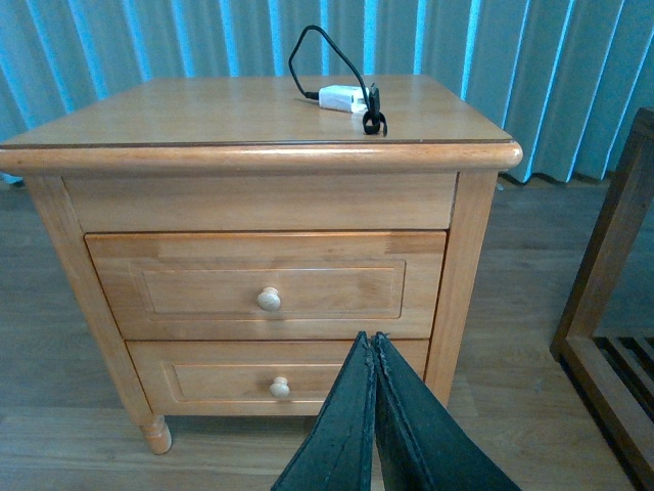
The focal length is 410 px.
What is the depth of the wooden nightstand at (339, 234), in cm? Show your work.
Real span: about 44.7 cm
Endpoints: (70, 281), (488, 209)
Apparent span = sqrt((488 - 70)^2 + (281 - 209)^2) = 424 px
Distance = focal length * real span / apparent span = 410 * 44.7 / 424 = 43.2 cm
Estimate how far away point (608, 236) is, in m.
0.642
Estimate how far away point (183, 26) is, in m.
1.305
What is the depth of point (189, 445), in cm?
64.8
